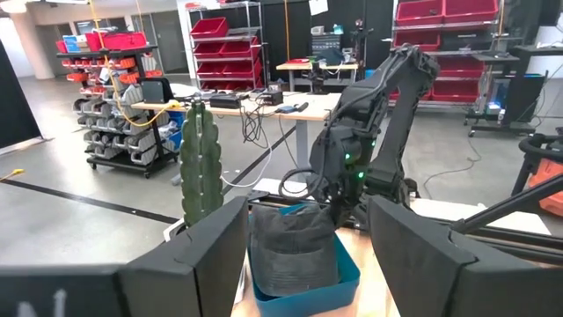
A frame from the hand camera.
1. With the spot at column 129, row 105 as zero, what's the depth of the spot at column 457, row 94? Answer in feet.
5.1
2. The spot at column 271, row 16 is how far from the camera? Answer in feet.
17.0
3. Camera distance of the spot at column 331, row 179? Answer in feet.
1.5
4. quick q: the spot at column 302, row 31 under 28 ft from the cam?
yes
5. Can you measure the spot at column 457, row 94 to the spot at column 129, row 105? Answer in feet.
14.6
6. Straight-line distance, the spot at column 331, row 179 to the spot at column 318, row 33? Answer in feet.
16.7
